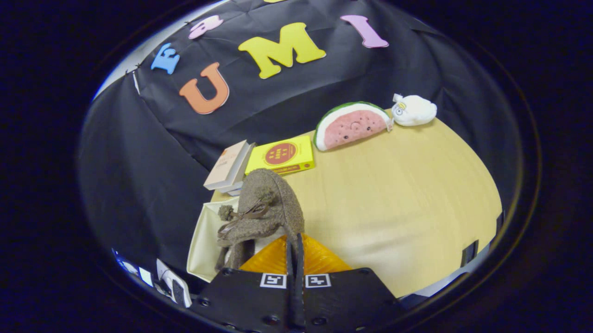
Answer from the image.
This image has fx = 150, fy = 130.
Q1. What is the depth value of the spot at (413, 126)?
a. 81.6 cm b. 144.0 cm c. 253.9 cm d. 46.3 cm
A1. d.

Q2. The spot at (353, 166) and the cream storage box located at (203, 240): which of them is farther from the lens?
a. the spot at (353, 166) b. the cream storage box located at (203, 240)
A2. a.

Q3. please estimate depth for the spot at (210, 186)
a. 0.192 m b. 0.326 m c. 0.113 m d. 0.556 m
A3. d.

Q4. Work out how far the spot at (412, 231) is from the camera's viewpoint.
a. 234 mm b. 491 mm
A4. a.

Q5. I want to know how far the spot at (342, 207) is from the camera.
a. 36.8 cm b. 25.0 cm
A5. a.

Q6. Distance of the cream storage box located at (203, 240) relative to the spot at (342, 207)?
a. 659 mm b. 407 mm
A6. b.

